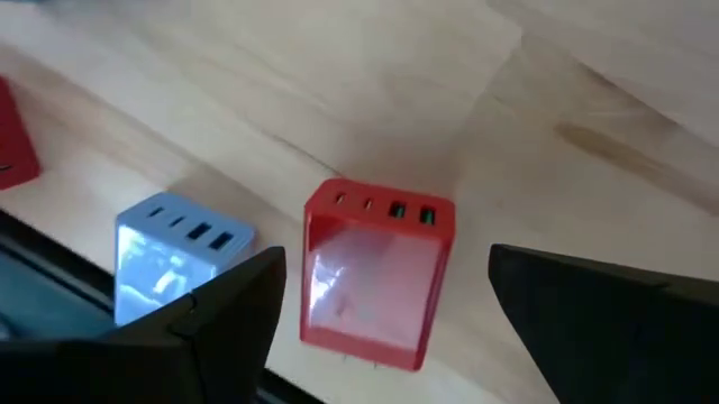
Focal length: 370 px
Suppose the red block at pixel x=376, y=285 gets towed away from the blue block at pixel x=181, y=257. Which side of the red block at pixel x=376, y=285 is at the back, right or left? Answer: Left
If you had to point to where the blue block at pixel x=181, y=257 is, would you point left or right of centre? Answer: Left
